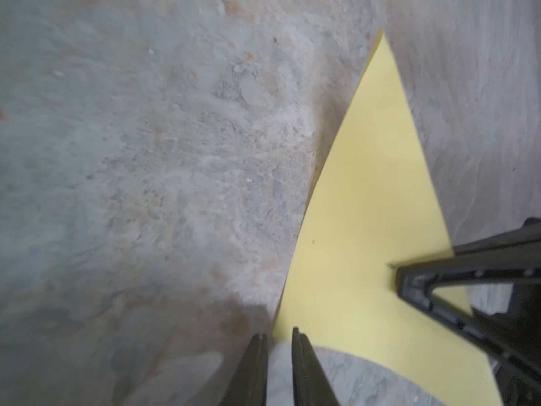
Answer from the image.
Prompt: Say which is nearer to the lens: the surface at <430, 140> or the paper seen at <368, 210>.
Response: paper seen at <368, 210>

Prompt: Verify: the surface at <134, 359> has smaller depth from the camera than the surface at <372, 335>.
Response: yes

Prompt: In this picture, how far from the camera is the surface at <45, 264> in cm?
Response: 6.4

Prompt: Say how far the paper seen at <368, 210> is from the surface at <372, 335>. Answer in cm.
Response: 6.5

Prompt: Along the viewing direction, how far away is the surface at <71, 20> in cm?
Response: 7.1

